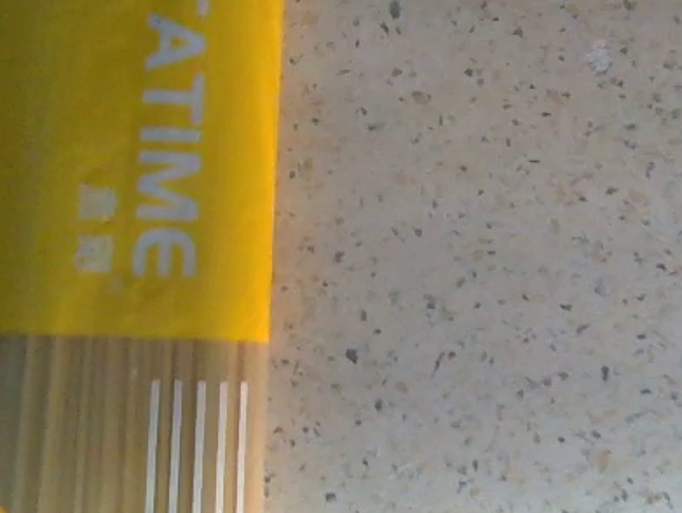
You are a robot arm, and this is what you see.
depth from camera for the table near (569, 231)
[A] 12.4cm
[B] 20.0cm
-> [B] 20.0cm
How far back from the lens is pixel (426, 325)?
[A] 12.1cm
[B] 19.5cm
-> [B] 19.5cm
From the camera, how far is pixel (564, 205)?
[A] 38.7cm
[B] 20.1cm
-> [B] 20.1cm
i need the depth for pixel (524, 423)
[A] 19.1cm
[B] 33.6cm
-> [A] 19.1cm
Find the depth of pixel (421, 318).
[A] 27.9cm
[B] 19.5cm
[C] 57.0cm
[D] 39.9cm
-> [B] 19.5cm
